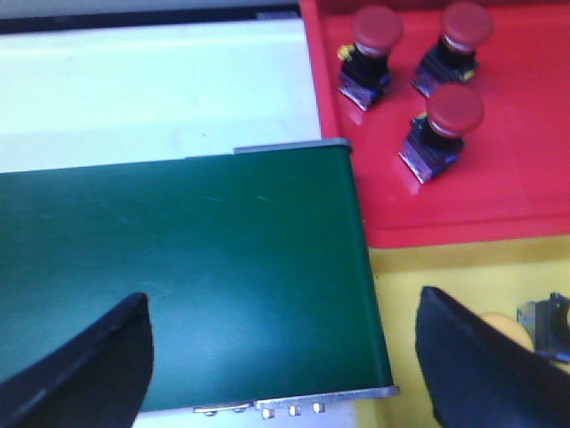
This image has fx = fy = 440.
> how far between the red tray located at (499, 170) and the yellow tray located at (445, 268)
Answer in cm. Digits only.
10
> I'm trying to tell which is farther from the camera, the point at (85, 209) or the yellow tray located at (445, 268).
yellow tray located at (445, 268)
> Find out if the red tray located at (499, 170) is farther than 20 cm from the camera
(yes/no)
yes
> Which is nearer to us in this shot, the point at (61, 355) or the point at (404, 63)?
point at (61, 355)
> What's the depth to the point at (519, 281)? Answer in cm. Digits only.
33
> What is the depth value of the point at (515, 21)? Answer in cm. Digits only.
43
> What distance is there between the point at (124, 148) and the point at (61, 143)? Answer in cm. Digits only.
5
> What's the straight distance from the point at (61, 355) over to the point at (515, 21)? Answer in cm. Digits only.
48
